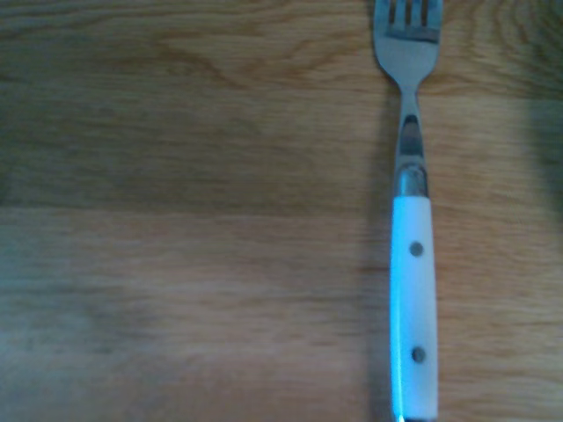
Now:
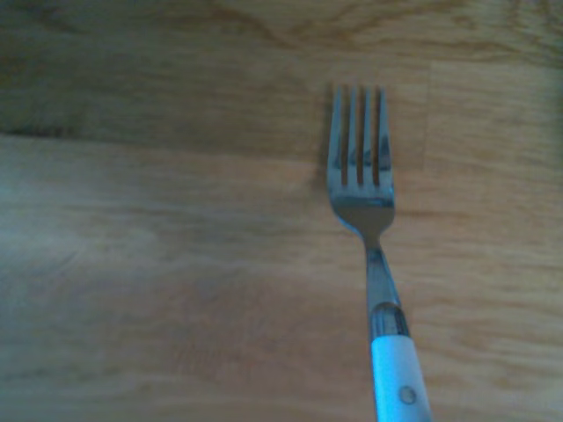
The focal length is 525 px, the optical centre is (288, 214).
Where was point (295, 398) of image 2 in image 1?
out of view
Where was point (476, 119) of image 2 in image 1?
[443, 153]
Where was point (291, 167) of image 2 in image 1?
[252, 218]
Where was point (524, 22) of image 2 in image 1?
[481, 52]
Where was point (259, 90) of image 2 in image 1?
[210, 136]
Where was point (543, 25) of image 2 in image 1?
[500, 53]
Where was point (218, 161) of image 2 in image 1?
[168, 217]
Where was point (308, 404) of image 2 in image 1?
out of view
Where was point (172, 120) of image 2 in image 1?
[112, 175]
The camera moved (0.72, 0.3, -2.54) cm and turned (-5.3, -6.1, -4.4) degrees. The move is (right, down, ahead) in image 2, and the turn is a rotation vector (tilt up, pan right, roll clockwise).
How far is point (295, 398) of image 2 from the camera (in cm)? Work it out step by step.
In image 1: out of view, so can't triangulate
Estimated depth ~ 22.7 cm
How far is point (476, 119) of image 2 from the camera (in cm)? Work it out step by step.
In image 1: (443, 153)
Lens distortion: small
Without the rotation = (443, 153) rotated by (5.3, 6.1, 4.4) degrees = (515, 115)
Disparity in x = 515 - 476 = 39 px
Pixels from centre = 515 - 288 = 227 px
Depth = (focal length * move right - pixels from centre * move ahead) / disparity = (525 * 0.72 - 227 * (-2.54)) / 39 = (378 - (-576.58)) / 39 = 954.58 / 39 = 24.5 cm
